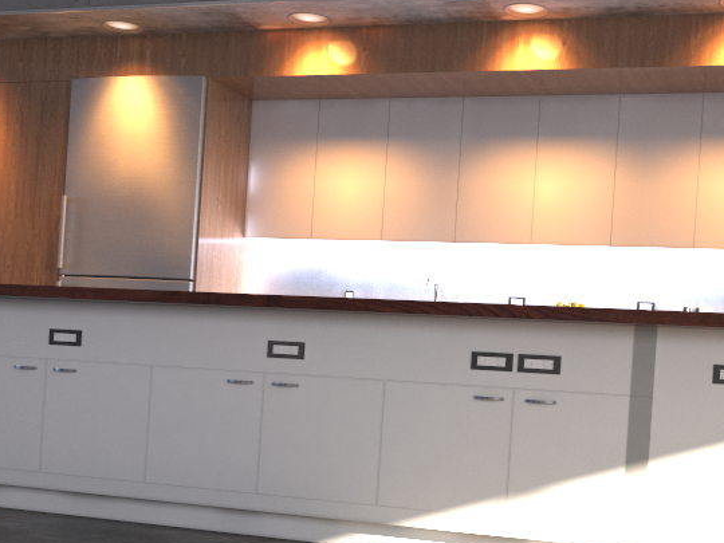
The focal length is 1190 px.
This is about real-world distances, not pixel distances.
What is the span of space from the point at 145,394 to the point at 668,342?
84.8 inches

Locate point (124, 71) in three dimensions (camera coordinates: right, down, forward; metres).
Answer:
(-1.47, -1.23, 7.74)

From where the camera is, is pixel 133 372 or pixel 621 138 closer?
pixel 133 372

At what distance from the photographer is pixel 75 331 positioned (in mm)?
5125

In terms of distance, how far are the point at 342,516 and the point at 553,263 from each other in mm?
3188

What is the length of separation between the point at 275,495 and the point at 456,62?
3.14 metres

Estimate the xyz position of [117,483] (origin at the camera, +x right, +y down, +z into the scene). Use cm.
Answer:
(-101, 88, 497)

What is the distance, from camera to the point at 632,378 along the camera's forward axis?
13.7 feet

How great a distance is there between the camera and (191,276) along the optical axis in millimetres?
7358

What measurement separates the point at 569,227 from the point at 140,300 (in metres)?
3.07

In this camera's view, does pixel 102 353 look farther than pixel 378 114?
No

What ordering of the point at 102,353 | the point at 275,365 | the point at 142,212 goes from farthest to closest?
1. the point at 142,212
2. the point at 102,353
3. the point at 275,365

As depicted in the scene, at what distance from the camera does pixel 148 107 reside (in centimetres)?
756

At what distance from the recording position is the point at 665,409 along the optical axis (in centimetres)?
412

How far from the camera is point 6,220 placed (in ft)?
26.2

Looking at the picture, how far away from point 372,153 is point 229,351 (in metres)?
3.04

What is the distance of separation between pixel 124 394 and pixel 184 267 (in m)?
2.43

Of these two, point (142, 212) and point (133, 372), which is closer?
point (133, 372)

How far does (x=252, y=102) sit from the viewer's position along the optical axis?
26.2ft

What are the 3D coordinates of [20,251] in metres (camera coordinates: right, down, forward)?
(-2.18, -0.12, 7.91)

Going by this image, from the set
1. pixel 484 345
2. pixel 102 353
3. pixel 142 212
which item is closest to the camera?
pixel 484 345

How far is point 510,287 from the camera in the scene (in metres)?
7.40

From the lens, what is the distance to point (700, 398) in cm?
408
